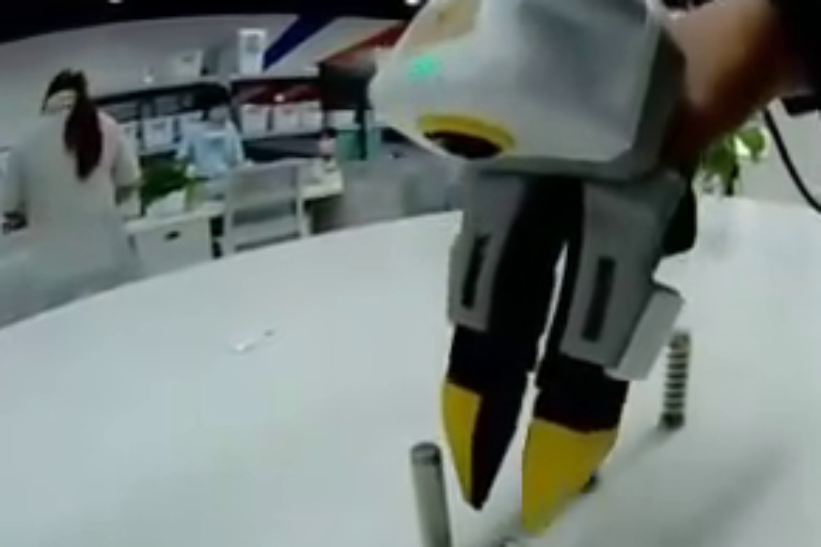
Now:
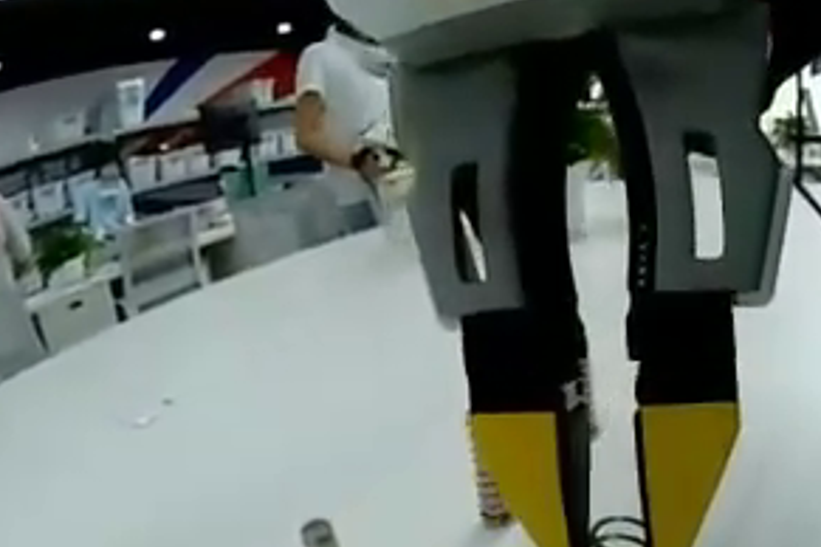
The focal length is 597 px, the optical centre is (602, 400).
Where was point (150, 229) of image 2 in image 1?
[257, 175]
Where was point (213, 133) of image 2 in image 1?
[329, 92]
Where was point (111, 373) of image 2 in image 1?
[210, 300]
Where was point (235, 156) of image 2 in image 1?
[349, 118]
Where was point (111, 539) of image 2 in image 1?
[198, 444]
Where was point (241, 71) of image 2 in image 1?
[364, 36]
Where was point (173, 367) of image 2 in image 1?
[274, 303]
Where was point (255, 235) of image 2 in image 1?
[361, 196]
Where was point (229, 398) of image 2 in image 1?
[330, 338]
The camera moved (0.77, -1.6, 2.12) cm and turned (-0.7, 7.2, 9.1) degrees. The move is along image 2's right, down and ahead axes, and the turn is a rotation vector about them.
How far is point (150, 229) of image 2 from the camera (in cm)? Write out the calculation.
Same point in image 1: (257, 175)
Lens distortion: too large to triangulate
Depth ≈ 228.3 cm
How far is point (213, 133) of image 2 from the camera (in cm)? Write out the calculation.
Same point in image 1: (329, 92)
Lens distortion: too large to triangulate
Depth ≈ 317.0 cm
